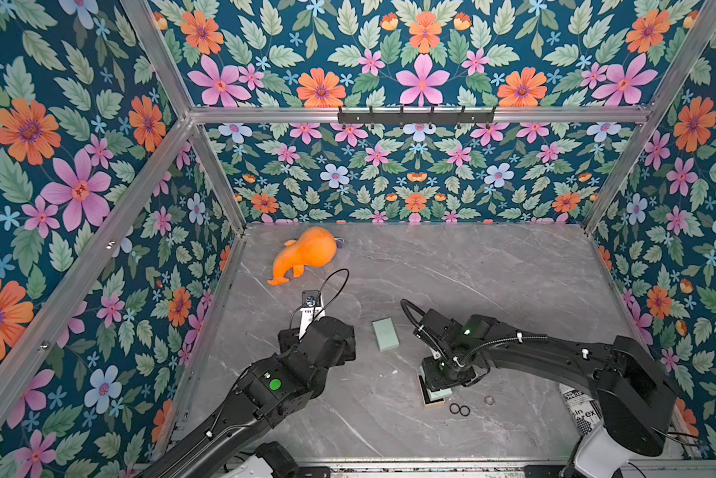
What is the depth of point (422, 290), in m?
1.06
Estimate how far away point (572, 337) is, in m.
0.98
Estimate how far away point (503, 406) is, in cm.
86.1
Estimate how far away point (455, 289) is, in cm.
107.0
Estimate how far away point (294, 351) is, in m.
0.56
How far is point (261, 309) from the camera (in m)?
1.03
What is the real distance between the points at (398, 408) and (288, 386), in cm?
41.8
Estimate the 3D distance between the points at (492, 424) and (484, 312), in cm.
29.4
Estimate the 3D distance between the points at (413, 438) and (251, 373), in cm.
45.5
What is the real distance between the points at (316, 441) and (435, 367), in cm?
31.8
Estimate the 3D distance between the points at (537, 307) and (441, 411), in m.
0.40
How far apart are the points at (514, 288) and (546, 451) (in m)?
0.43
